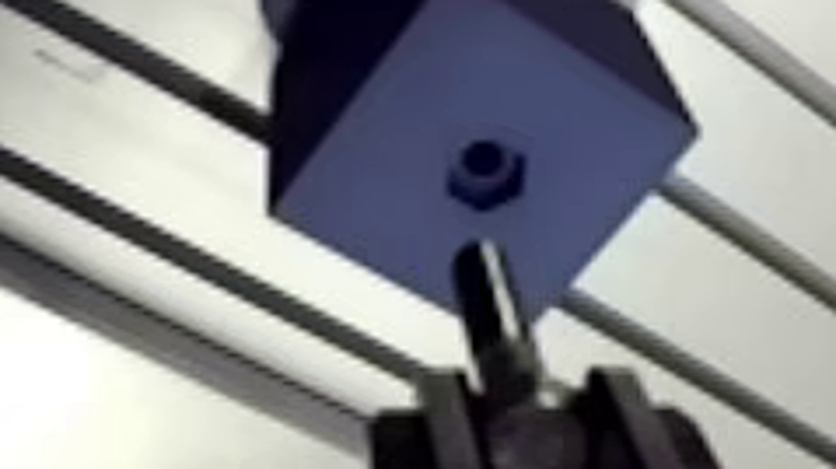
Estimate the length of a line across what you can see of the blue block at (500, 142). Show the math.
True size ~ 9.9 cm
Edges: (295, 14), (621, 218)
Apparent size = sqrt((621 - 295)**2 + (218 - 14)**2) = 385 px
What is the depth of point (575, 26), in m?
0.310
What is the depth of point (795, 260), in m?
0.418
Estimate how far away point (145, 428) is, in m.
0.432
